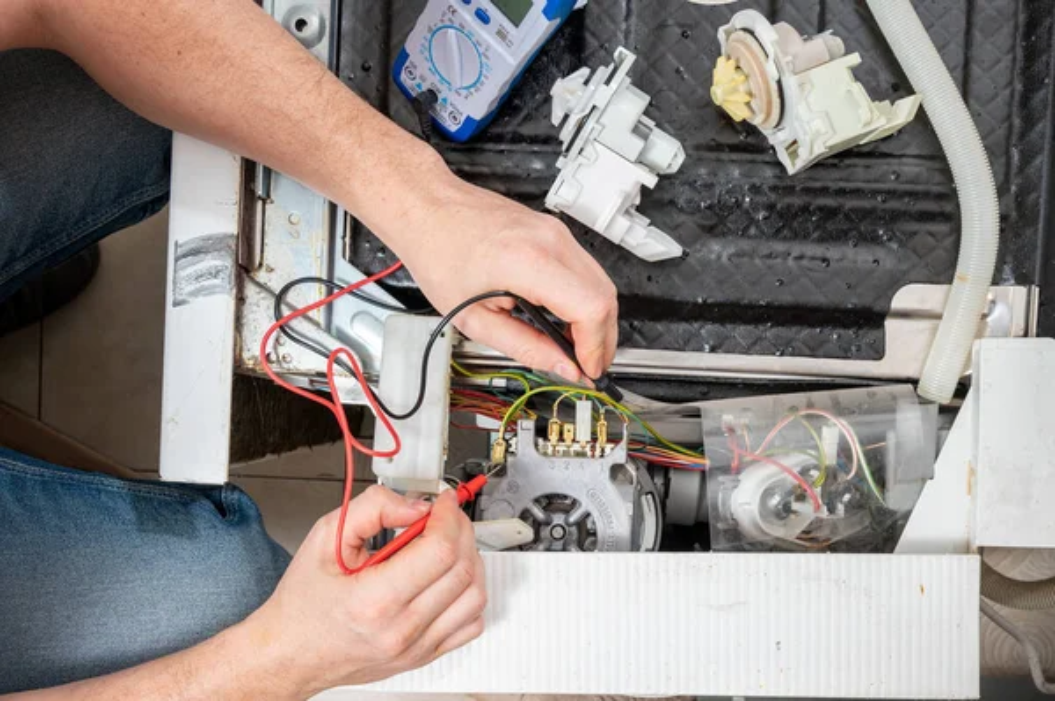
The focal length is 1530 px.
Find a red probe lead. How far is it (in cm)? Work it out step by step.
Pixel: (421, 526)
Opposite edges: (352, 573), (486, 476)
Span in the image = √((486 − 352)² + (573 − 476)²) = 165 px
Actual span ≈ 12.0 cm
Depth = focal length × actual span ÷ span in the image = 1530 × 12.0 ÷ 165 = 111.3 cm
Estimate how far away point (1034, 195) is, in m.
1.209
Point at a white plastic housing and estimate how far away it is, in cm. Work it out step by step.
Pixel: (611, 157)
Opposite edges: (588, 69), (639, 257)
Span in the image = √((639 − 588)² + (257 − 69)²) = 195 px
Actual span ≈ 15.1 cm
Depth = focal length × actual span ÷ span in the image = 1530 × 15.1 ÷ 195 = 118.5 cm
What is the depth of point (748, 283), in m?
1.213
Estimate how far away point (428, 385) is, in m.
1.145
